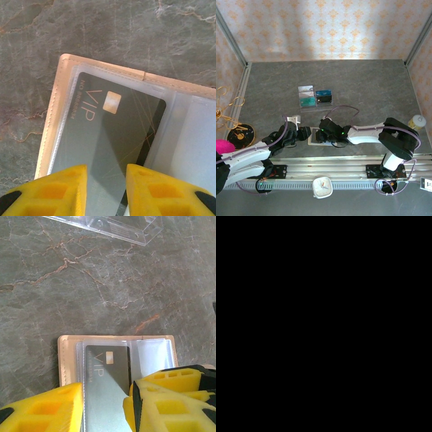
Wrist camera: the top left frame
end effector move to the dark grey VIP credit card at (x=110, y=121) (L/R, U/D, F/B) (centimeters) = 0.1 to the right; 2.1 up; 1.8 forward
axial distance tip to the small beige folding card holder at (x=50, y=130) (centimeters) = 4.1
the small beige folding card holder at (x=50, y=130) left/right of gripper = left
